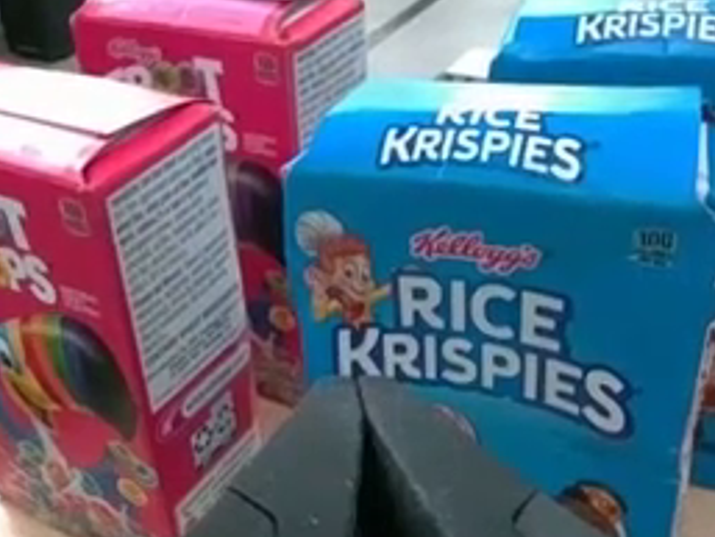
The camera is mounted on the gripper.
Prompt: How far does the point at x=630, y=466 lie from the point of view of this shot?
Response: The z-distance from the camera to the point at x=630, y=466 is 17.4 centimetres.

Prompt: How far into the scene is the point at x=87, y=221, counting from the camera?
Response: The estimated depth of the point at x=87, y=221 from the camera is 16.7 centimetres.

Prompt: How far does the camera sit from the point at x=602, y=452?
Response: Along the camera's viewing axis, the point at x=602, y=452 is 17.5 centimetres out.

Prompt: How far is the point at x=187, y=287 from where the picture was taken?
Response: The point at x=187, y=287 sits 19.2 centimetres from the camera.

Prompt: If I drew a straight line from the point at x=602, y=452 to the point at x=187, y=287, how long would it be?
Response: Measured point to point, the point at x=602, y=452 and the point at x=187, y=287 are 9.0 centimetres apart.

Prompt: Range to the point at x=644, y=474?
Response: Judging by eye, the point at x=644, y=474 is 17.4 centimetres from the camera.

